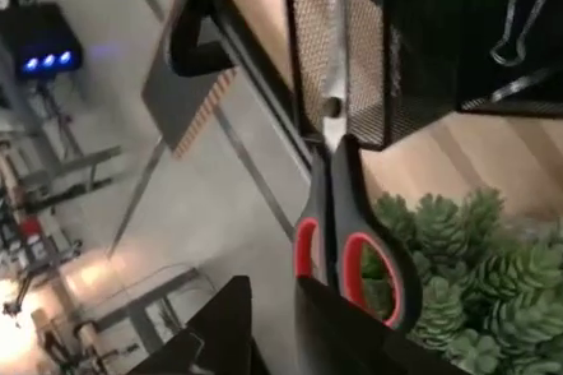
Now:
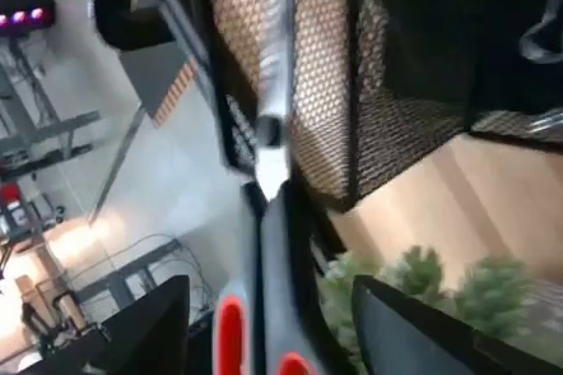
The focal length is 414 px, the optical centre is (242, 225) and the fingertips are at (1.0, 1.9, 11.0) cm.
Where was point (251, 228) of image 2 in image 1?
[321, 172]
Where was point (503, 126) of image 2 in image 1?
[481, 105]
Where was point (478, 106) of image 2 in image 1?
[462, 97]
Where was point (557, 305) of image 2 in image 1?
[527, 227]
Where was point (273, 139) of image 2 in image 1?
[335, 112]
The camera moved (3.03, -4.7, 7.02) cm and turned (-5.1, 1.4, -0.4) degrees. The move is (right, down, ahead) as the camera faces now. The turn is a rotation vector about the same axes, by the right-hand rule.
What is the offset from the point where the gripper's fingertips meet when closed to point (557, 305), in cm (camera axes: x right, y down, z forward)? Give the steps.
Same point in image 1: (527, 227)
Lens distortion: small
With the camera's turn undone = (527, 227) rotated by (5.1, -1.4, 0.4) degrees = (513, 192)
Shift in y = 192 − 305 = -113 px
Pixels from centre = 192 − 225 = -33 px
Depth = (focal length × move down − pixels from centre × move ahead) ÷ shift = (414 × (-4.7) − (-33) × 7.02) ÷ (-113) = (-1945.8 − (-231.66)) ÷ (-113) = -1714.14 ÷ (-113) = 15.2 cm
Right of the camera = (x − centre x) × depth ÷ focal length = (557 − 242) × 15.2 ÷ 414 = 11.6 cm
Down from the camera = (y − centre y) × depth ÷ focal length = (305 − 225) × 15.2 ÷ 414 = 2.9 cm
From the fingertips = (right, down, depth) − fingertips = (11.6, 2.9, 15.2) − (1.0, 1.9, 11.0) = (10.6, 1.0, 4.2) cm
Between the fingers? no
